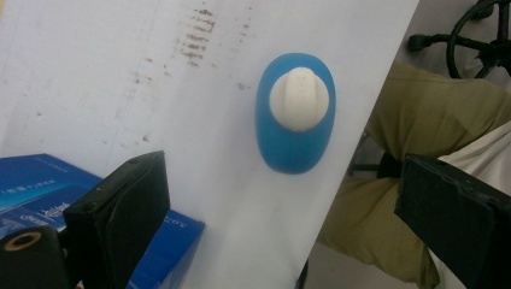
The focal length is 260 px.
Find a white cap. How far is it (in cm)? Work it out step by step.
Location: (299, 94)
Edge pixels: (278, 79), (320, 121)
Apparent size = √((320 − 278)² + (121 − 79)²) = 59 px
True size ≈ 3.3 cm
Depth = focal length × true size / apparent size = 260 × 3.3 / 59 = 14.5 cm
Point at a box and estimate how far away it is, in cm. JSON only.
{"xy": [43, 183], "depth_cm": 28.5}
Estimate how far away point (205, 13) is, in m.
0.330
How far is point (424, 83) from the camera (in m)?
0.431
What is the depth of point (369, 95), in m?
0.322
